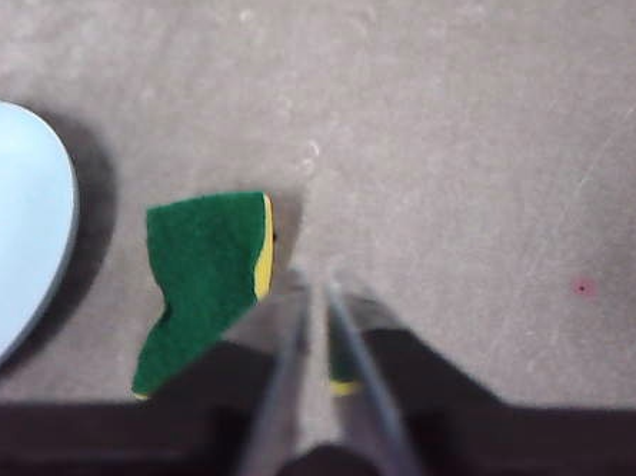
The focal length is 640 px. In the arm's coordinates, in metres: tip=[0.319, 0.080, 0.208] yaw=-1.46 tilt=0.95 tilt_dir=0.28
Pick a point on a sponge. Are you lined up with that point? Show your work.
Sponge: pixel (210, 243)
Spot straight below the gripper: (409, 434)
Offset right in the image ≈ -0.091 m
Offset up in the image ≈ 0.086 m
Image right, in the arm's axes = (cos(yaw), sin(yaw)) = (cos(-1.46), sin(-1.46)) = (0.111, -0.994)
Image up, in the arm's axes = (-sin(yaw), cos(yaw)) = (0.994, 0.111)
Move = offset right × image right + offset up × image up = -0.091 × (0.111, -0.994) + 0.086 × (0.994, 0.111) = (0.075, 0.100) m
Target = tip + move = (0.319, 0.080) + (0.075, 0.100) = (0.394, 0.180) m
Length of the move = √(0.075² + 0.100²) = 0.125 m
Lined up (within 0.02 m)? 0.125 ≥ 0.02, so no
